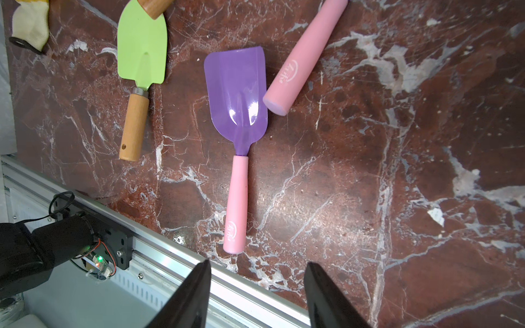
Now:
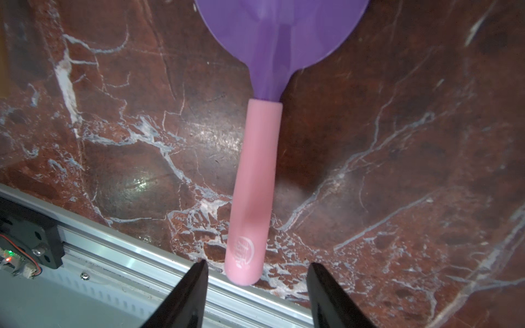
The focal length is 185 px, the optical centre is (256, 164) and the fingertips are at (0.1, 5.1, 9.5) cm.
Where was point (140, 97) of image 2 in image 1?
[189, 158]
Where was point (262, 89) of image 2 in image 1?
[238, 150]
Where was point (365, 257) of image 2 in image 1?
[310, 245]
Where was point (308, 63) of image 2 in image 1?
[257, 139]
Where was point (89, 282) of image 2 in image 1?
[141, 282]
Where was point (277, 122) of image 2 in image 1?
[246, 165]
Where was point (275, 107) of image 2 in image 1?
[245, 158]
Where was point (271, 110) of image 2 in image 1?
[243, 160]
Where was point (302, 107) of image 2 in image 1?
[259, 158]
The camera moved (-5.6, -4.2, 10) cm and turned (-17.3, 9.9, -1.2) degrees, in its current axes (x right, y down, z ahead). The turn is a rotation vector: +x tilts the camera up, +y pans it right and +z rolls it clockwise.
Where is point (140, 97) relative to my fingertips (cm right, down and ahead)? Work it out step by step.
Same point in image 1: (189, 158)
Lens distortion: small
Without the rotation = (189, 158) rotated by (17.3, -9.9, 1.2) degrees = (145, 94)
Parallax in x = 145 − 140 = 5 px, too small to triangulate
Depth by eye ≈ 11.3 cm
Right of the camera ≈ -7.1 cm
Down from the camera ≈ -3.9 cm
Offset = (right, down, depth) − fingertips = (-7.1, -3.9, 11.3) − (0.1, 5.1, 9.5) = (-7.2, -9.0, 1.8) cm
If I closed now, would that point be between the fingertips? no
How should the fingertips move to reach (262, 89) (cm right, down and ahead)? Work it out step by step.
Same point in image 1: (238, 150)
Lens distortion: small
Without the rotation = (238, 150) rotated by (17.3, -9.9, 1.2) degrees = (203, 88)
Parallax in x = 203 − 262 = -59 px
Pixels from centre = 203 − 256 = -53 px
Depth = (focal length × move right − pixels from centre × move ahead) / parallax = (185 × (-5.6) − (-53) × 10) / (-59) = (-1036 − (-530)) / (-59) = -506 / (-59) = 8.6 cm
Right of the camera ≈ 0.3 cm
Down from the camera ≈ -3.3 cm
Offset = (right, down, depth) − fingertips = (0.3, -3.3, 8.6) − (0.1, 5.1, 9.5) = (0.2, -8.4, -0.9) cm
If I closed now, would that point be between the fingertips? no
